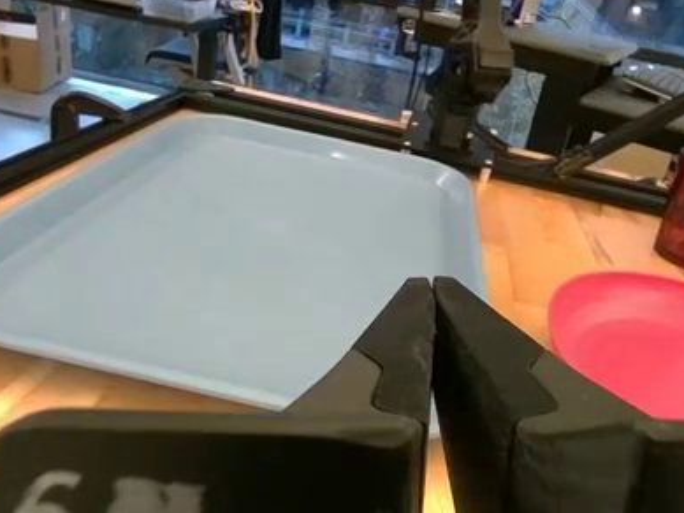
Relative to the gripper, the tray located at [199, 267] is on the left.
Moving straight along its axis, the tool tip reaches the level of the tray located at [199, 267] after 29.5 centimeters.
